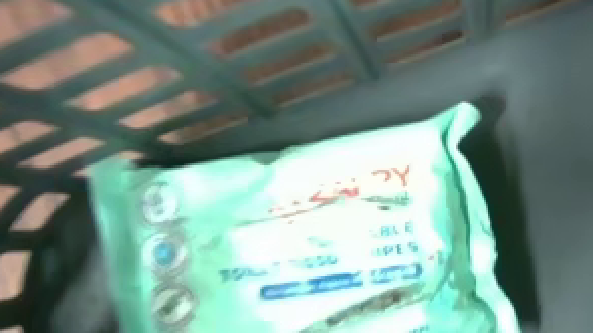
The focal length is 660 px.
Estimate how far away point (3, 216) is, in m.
0.20
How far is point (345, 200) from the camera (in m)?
0.19
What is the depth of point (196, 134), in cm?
21.0
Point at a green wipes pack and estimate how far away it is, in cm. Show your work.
Location: (299, 259)
Edges: (113, 294), (491, 233)
Apparent size = √((491 − 113)² + (294 − 233)²) = 383 px
Real size ≈ 12.1 cm
Depth = focal length × real size ÷ apparent size = 660 × 12.1 ÷ 383 = 20.9 cm
